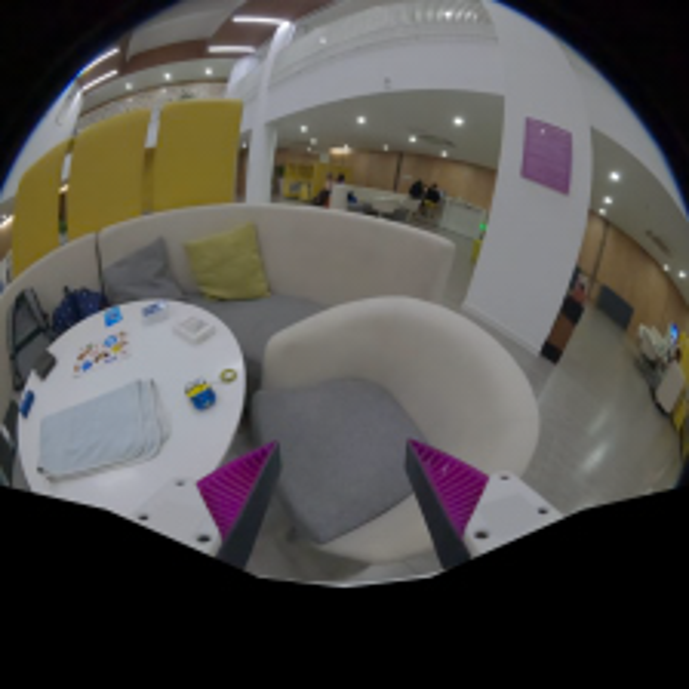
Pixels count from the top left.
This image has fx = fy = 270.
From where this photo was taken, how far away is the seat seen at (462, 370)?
About 68.0 cm.
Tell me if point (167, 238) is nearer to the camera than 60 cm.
Nope.
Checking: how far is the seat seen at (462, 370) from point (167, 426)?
Looks like 71.3 cm.
